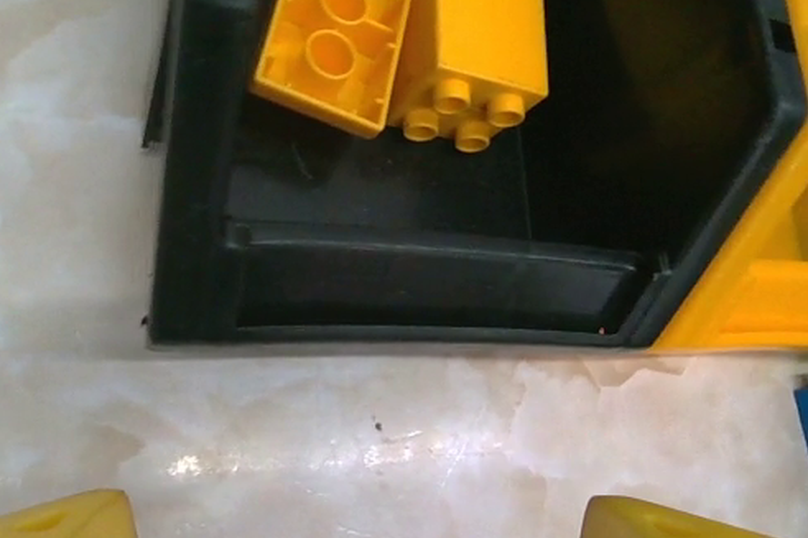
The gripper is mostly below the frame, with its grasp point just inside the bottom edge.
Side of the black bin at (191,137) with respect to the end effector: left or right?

Left

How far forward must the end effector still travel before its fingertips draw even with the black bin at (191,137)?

Around 25 millimetres

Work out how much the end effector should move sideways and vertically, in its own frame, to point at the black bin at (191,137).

25 millimetres left and 50 millimetres up

